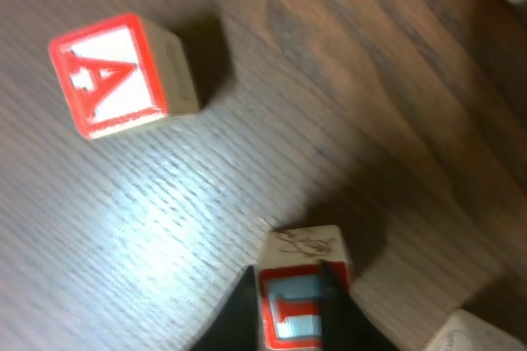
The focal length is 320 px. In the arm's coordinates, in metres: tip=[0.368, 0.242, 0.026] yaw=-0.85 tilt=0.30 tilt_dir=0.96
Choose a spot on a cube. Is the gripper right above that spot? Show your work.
Cube: pixel (119, 61)
Going straight down, the gripper lands at: (277, 290)
Error right in the image ≈ -0.045 m
Error up in the image ≈ 0.067 m
Image right, in the arm's axes = (cos(yaw), sin(yaw)) = (cos(-0.85), sin(-0.85)) = (0.660, -0.751)
Image up, in the arm's axes = (-sin(yaw), cos(yaw)) = (0.751, 0.660)
Move = error right × image right + error up × image up = -0.045 × (0.660, -0.751) + 0.067 × (0.751, 0.660) = (0.021, 0.078) m
New position = tip + move = (0.368, 0.242) + (0.021, 0.078) = (0.389, 0.320) m
Length of the move = √(0.021² + 0.078²) = 0.081 m
Lined up (within 0.02 m)? 0.081 ≥ 0.02, so no
